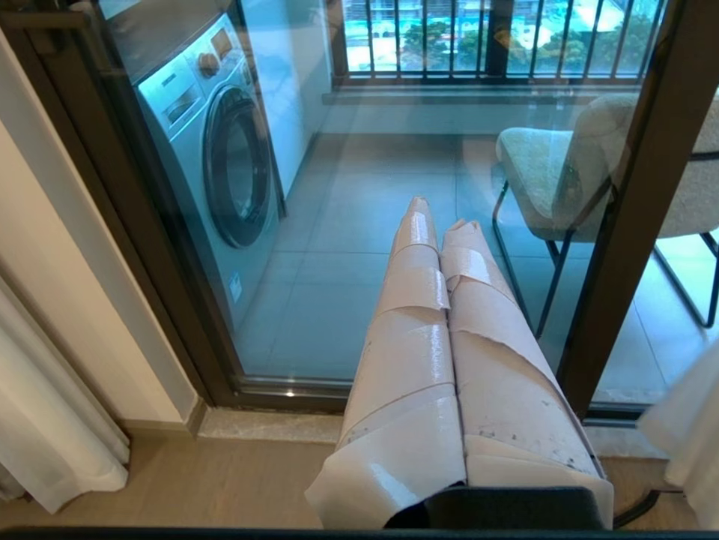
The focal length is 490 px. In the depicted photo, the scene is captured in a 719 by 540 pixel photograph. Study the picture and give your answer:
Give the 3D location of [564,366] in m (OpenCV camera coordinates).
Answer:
(0.516, 0.244, 1.172)

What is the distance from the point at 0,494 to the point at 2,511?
95mm

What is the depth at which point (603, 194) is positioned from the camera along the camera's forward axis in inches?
32.90

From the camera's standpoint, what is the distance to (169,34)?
2.520 feet

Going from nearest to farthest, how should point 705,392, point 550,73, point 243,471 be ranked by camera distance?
1. point 550,73
2. point 705,392
3. point 243,471

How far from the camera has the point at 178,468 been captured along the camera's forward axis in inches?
54.25

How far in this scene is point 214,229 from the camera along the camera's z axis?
3.426 feet

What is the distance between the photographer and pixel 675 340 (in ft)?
5.015

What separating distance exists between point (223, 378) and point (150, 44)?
0.872m

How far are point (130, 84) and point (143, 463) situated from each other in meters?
1.056

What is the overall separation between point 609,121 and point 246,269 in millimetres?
788

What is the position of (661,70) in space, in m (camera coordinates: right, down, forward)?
(0.434, -0.286, 0.660)

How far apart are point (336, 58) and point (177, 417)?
3.432 feet

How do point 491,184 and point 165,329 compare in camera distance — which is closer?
point 491,184

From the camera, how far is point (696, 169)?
1.142 meters

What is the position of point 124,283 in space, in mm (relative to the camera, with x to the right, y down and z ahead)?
(-497, 30, 1067)

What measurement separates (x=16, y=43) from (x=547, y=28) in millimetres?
764

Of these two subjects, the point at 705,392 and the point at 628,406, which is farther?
the point at 628,406

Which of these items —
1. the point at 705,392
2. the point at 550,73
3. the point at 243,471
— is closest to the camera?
the point at 550,73

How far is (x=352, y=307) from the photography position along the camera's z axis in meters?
1.159

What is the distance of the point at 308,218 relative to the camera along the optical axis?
98.8cm

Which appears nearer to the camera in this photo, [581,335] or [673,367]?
[581,335]

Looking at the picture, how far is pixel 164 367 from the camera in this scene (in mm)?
1246
